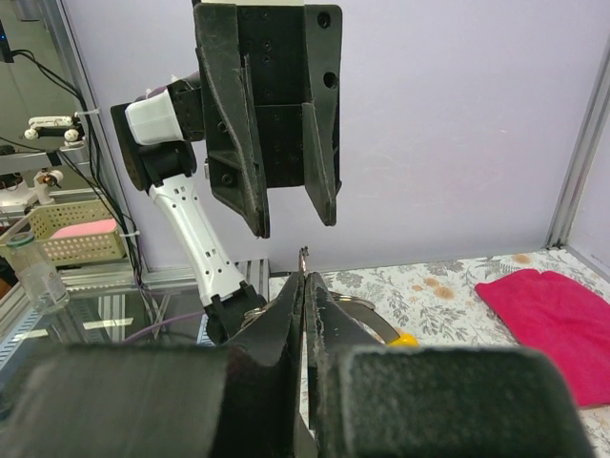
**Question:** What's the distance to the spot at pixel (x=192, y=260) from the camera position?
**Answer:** 54.4 cm

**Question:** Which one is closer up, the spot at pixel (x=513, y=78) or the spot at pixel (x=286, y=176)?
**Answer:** the spot at pixel (x=286, y=176)

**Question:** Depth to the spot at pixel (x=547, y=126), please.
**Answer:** 80.0 cm

